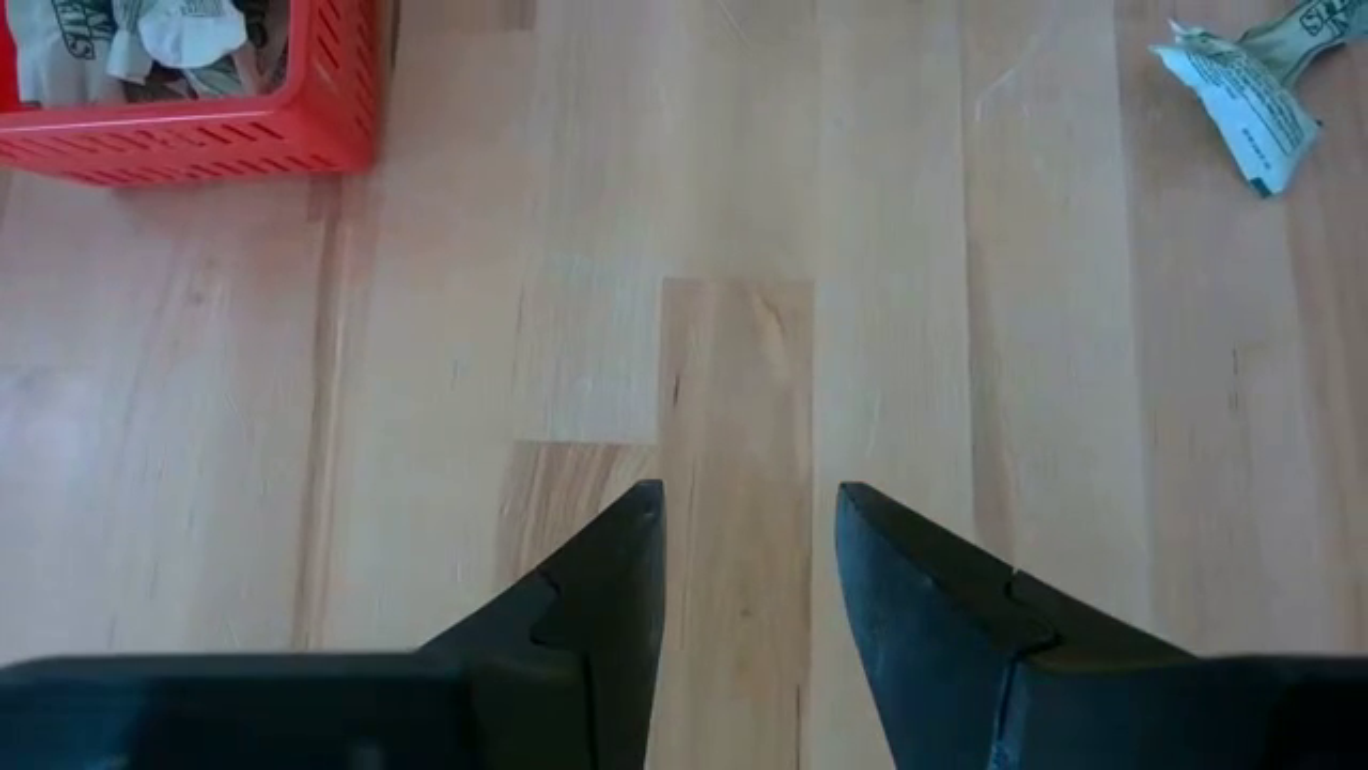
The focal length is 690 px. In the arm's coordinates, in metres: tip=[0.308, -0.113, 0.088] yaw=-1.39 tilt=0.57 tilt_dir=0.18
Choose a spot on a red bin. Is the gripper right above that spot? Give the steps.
Red bin: pixel (296, 129)
Spot straight below the gripper: (728, 527)
Gap right in the image ≈ -0.106 m
Gap up in the image ≈ 0.095 m
Image right, in the arm's axes = (cos(yaw), sin(yaw)) = (cos(-1.39), sin(-1.39)) = (0.180, -0.984)
Image up, in the arm's axes = (-sin(yaw), cos(yaw)) = (0.984, 0.180)
Move = gap right · image right + gap up · image up = -0.106 · (0.180, -0.984) + 0.095 · (0.984, 0.180) = (0.074, 0.121) m
Goal = tip + move = (0.308, -0.113) + (0.074, 0.121) = (0.382, 0.008) m
Distance to move = √(0.074² + 0.121²) = 0.142 m
Lined up (within 0.02 m)? 0.142 ≥ 0.02, so no
